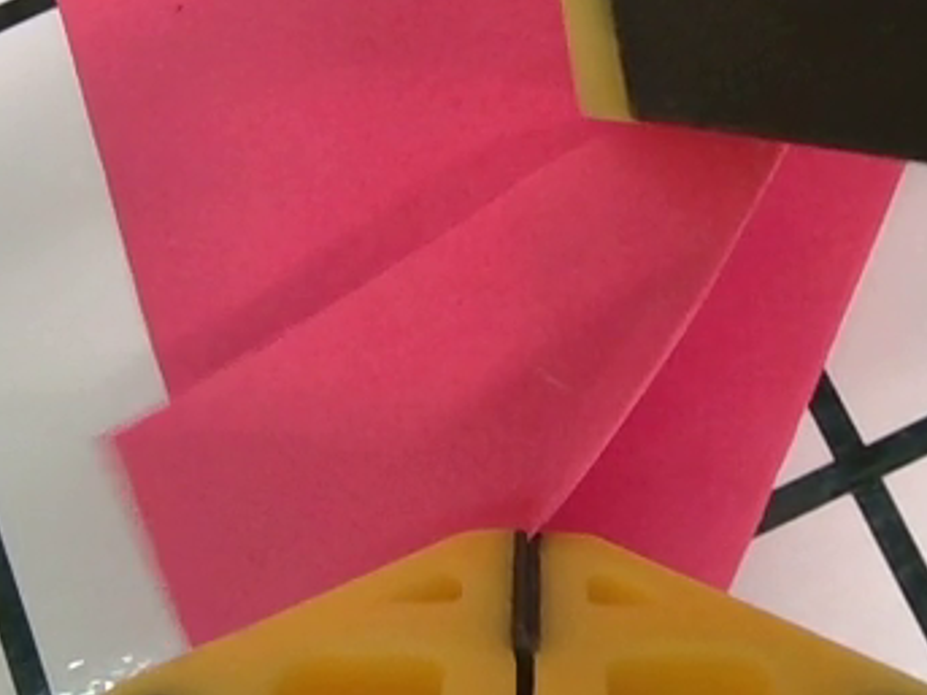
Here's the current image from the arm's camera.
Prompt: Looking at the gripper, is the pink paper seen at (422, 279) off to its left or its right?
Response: left

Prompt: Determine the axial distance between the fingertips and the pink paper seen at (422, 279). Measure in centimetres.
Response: ~4.4 centimetres

